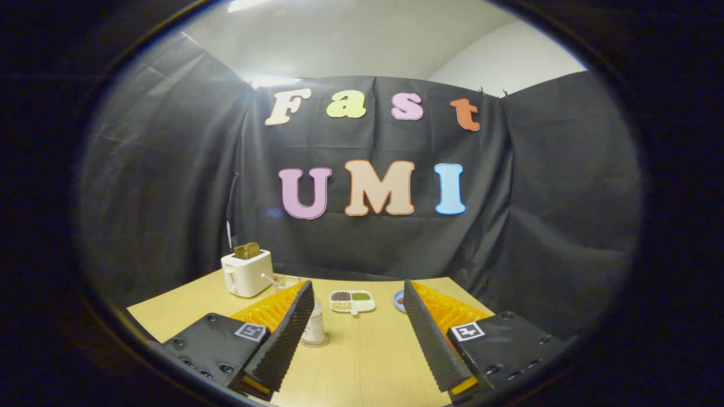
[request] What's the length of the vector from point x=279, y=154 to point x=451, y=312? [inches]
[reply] 44.4 inches
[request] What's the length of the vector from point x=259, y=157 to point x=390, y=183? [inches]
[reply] 30.5 inches
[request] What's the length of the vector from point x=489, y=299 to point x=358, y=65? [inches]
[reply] 75.4 inches
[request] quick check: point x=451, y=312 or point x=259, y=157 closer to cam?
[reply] point x=451, y=312
